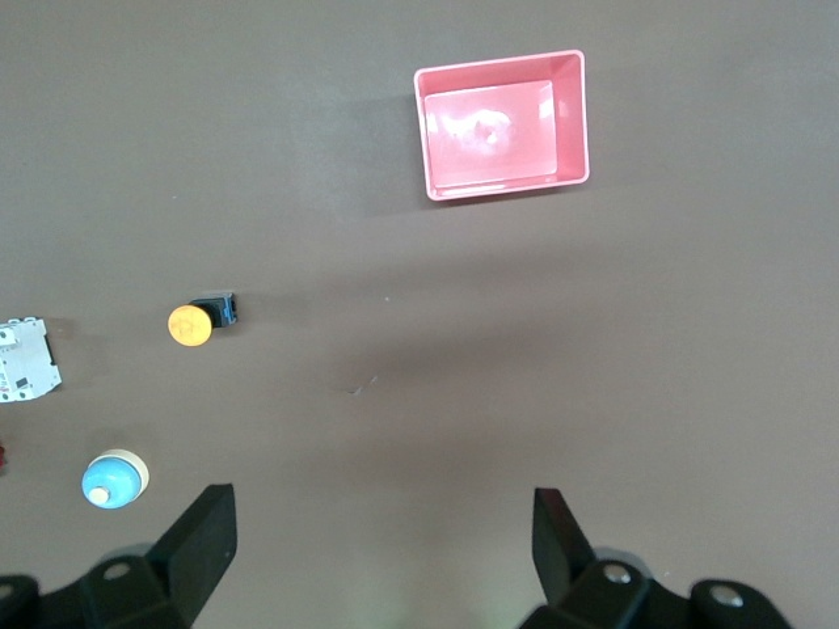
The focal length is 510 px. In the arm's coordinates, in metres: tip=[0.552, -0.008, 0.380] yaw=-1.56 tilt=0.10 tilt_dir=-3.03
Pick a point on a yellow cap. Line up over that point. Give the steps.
Yellow cap: pixel (190, 326)
Going straight down, the gripper lands at: (404, 295)
Offset right in the picture ≈ -0.195 m
Offset up in the picture ≈ -0.012 m
Picture right, in the arm's axes = (cos(yaw), sin(yaw)) = (cos(-1.56), sin(-1.56)) = (0.011, -1.000)
Picture up, in the arm's axes = (-sin(yaw), cos(yaw)) = (1.000, 0.011)
Move = offset right × picture right + offset up × picture up = -0.195 × (0.011, -1.000) + (-0.012) × (1.000, 0.011) = (-0.014, 0.195) m
Goal = tip + move = (0.552, -0.008) + (-0.014, 0.195) = (0.538, 0.187) m
Distance to move = √((-0.014)² + 0.195²) = 0.196 m
Lined up before moving (within 0.02 m)? 0.196 ≥ 0.02, so no
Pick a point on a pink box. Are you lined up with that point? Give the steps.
Pink box: pixel (502, 121)
Going straight down, the gripper lands at: (404, 295)
Offset right in the picture ≈ 0.100 m
Offset up in the picture ≈ 0.174 m
Picture right, in the arm's axes = (cos(yaw), sin(yaw)) = (cos(-1.56), sin(-1.56)) = (0.011, -1.000)
Picture up, in the arm's axes = (-sin(yaw), cos(yaw)) = (1.000, 0.011)
Move = offset right × picture right + offset up × picture up = 0.100 × (0.011, -1.000) + 0.174 × (1.000, 0.011) = (0.175, -0.098) m
Goal = tip + move = (0.552, -0.008) + (0.175, -0.098) = (0.727, -0.106) m
Distance to move = √(0.175² + (-0.098)²) = 0.201 m
Lined up (within 0.02 m)? 0.201 ≥ 0.02, so no
